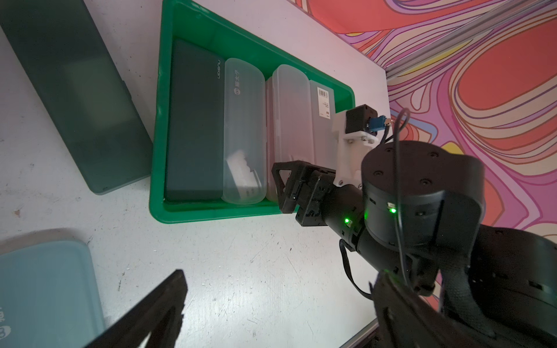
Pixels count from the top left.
> The dark green case at <75, 97> or point <355, 337>: which one is farther away from the camera? Answer in JSON.
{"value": "point <355, 337>"}
> Which is closest to the camera between the green storage box at <159, 121> and point <353, 75>? Answer in JSON.
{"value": "green storage box at <159, 121>"}
> How far does the camera sit from point <464, 205>, in cm? Answer in JSON.
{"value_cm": 11.5}
